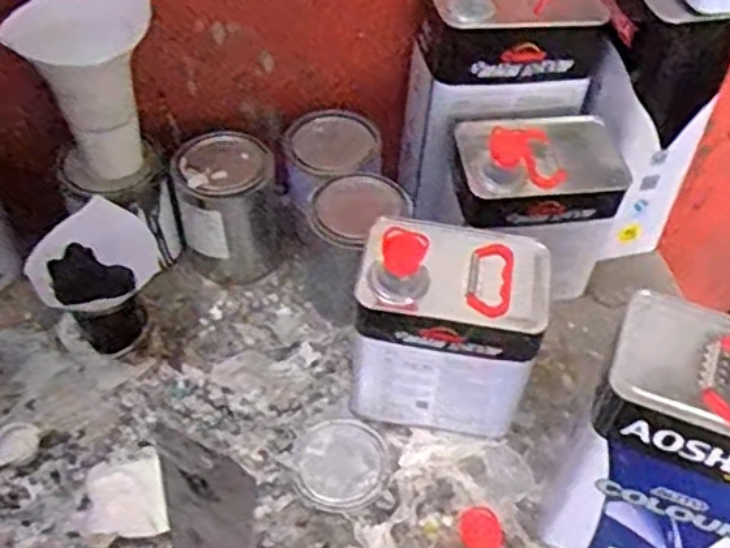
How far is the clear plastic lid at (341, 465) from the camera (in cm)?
79.4
